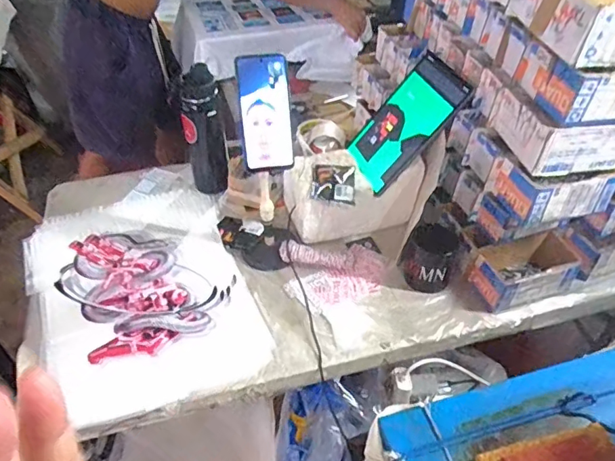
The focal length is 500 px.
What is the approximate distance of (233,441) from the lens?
4.728ft

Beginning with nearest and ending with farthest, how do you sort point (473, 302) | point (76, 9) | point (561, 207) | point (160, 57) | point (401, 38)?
1. point (561, 207)
2. point (473, 302)
3. point (401, 38)
4. point (76, 9)
5. point (160, 57)

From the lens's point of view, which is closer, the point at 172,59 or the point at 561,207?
the point at 561,207

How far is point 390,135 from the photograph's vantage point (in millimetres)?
969

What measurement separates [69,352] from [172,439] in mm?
722

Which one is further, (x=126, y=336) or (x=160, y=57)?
(x=160, y=57)

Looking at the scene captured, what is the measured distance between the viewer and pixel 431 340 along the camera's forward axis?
82.9cm

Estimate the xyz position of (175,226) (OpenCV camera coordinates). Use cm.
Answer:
(-27.5, -0.8, 104.4)

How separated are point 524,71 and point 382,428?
562 mm

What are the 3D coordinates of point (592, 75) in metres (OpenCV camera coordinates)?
(0.370, -0.200, 0.651)

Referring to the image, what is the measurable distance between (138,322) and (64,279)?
0.178 metres

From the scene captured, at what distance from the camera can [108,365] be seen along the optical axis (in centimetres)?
79.3

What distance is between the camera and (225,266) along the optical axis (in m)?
0.958

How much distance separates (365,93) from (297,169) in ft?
1.192

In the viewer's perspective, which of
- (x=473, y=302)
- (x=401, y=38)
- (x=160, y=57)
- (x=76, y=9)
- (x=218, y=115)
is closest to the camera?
(x=473, y=302)

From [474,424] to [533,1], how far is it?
1.928 ft

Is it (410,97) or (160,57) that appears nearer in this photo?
(410,97)

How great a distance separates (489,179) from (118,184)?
781mm

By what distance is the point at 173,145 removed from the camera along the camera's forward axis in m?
1.939

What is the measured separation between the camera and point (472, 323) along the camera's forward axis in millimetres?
853

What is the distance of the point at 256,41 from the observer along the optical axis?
5.213 feet

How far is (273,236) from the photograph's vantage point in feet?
3.182

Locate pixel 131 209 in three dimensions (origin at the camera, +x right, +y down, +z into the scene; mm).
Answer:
(-381, -46, 1090)
